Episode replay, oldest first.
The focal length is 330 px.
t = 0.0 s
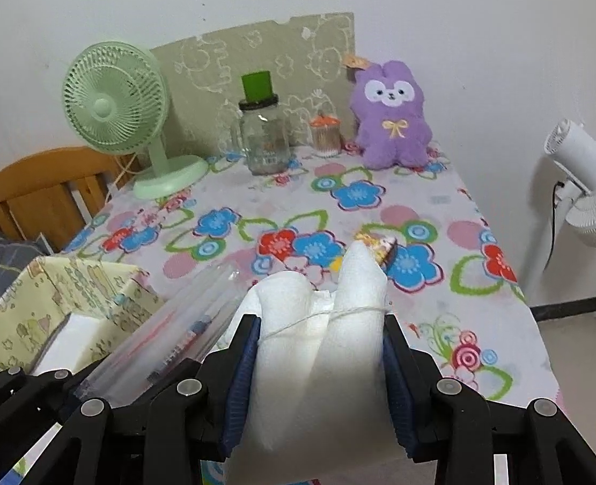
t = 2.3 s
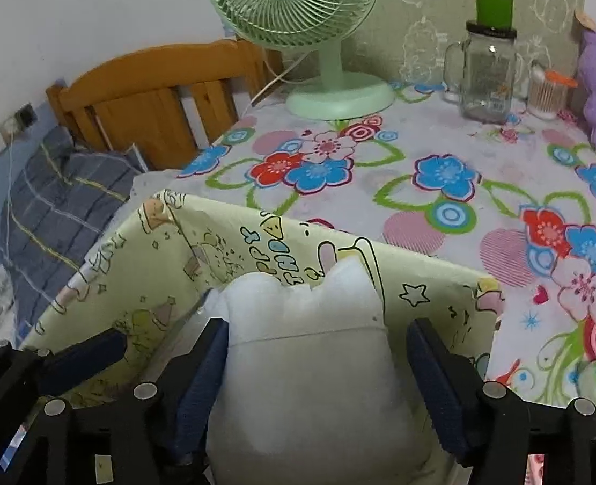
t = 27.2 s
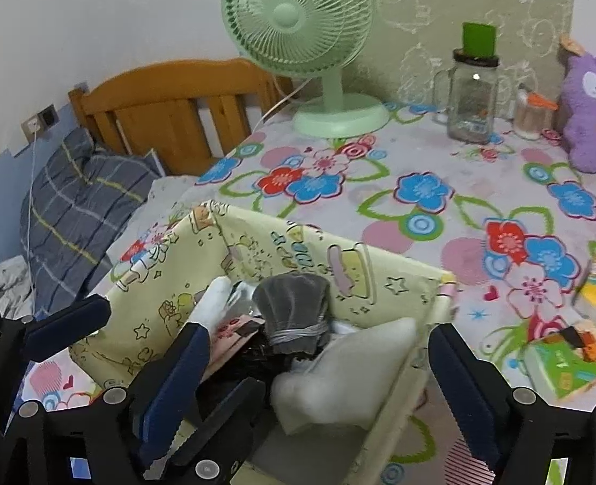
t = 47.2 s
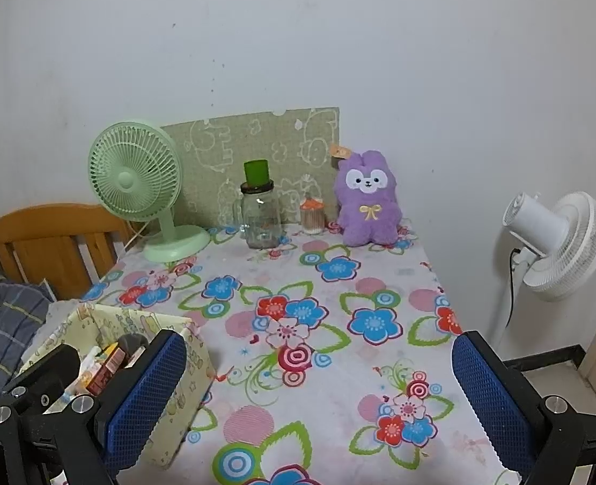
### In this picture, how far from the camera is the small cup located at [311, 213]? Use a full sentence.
Measured from the camera, the small cup located at [311, 213] is 74.3 centimeters away.

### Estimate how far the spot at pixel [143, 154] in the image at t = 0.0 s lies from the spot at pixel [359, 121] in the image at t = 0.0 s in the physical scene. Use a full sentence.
Measured point to point, the spot at pixel [359, 121] in the image at t = 0.0 s and the spot at pixel [143, 154] in the image at t = 0.0 s are 54.3 centimeters apart.

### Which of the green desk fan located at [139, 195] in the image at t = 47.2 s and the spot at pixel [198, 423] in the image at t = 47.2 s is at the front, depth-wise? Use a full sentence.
The nearer to the camera, of the green desk fan located at [139, 195] in the image at t = 47.2 s and the spot at pixel [198, 423] in the image at t = 47.2 s, is the spot at pixel [198, 423] in the image at t = 47.2 s.

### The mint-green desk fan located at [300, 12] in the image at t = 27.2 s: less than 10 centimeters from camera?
No

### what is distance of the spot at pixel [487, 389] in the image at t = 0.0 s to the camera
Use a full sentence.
The camera is separated from the spot at pixel [487, 389] in the image at t = 0.0 s by 22.3 centimeters.

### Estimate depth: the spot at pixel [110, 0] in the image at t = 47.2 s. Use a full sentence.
The camera is separated from the spot at pixel [110, 0] in the image at t = 47.2 s by 60.3 centimeters.

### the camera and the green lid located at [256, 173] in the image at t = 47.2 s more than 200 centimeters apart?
No

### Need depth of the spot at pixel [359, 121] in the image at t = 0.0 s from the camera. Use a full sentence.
From the lens, the spot at pixel [359, 121] in the image at t = 0.0 s is about 57.2 centimeters away.

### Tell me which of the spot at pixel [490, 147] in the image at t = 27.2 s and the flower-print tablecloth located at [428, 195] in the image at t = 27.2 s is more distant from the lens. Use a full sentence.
Of the spot at pixel [490, 147] in the image at t = 27.2 s and the flower-print tablecloth located at [428, 195] in the image at t = 27.2 s, the camera is farther from the spot at pixel [490, 147] in the image at t = 27.2 s.

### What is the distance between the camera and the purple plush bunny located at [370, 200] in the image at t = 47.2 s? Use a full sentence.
The distance from the camera to the purple plush bunny located at [370, 200] in the image at t = 47.2 s is 67.7 centimeters.

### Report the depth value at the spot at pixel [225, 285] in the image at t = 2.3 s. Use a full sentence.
From where the picture was taken, the spot at pixel [225, 285] in the image at t = 2.3 s is about 22.6 centimeters away.

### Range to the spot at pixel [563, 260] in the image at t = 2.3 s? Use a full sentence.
The estimated depth of the spot at pixel [563, 260] in the image at t = 2.3 s from the camera is 21.5 centimeters.

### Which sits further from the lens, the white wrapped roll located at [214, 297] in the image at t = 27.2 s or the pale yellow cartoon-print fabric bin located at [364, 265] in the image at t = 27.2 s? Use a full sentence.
Between the pale yellow cartoon-print fabric bin located at [364, 265] in the image at t = 27.2 s and the white wrapped roll located at [214, 297] in the image at t = 27.2 s, the greater distance from the camera belongs to the white wrapped roll.

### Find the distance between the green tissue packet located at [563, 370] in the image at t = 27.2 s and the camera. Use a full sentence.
The green tissue packet located at [563, 370] in the image at t = 27.2 s sits 16.8 centimeters from the camera.

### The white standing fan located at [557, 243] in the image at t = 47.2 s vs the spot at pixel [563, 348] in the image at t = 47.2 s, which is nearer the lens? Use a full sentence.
In the depth comparison of the white standing fan located at [557, 243] in the image at t = 47.2 s and the spot at pixel [563, 348] in the image at t = 47.2 s, the closer one is the white standing fan located at [557, 243] in the image at t = 47.2 s.

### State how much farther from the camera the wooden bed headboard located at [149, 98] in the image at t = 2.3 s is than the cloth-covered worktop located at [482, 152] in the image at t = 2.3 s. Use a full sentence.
With the cloth-covered worktop located at [482, 152] in the image at t = 2.3 s set to zero depth, the wooden bed headboard located at [149, 98] in the image at t = 2.3 s sits at 40.9 centimeters.

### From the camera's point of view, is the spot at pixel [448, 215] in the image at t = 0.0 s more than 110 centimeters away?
No

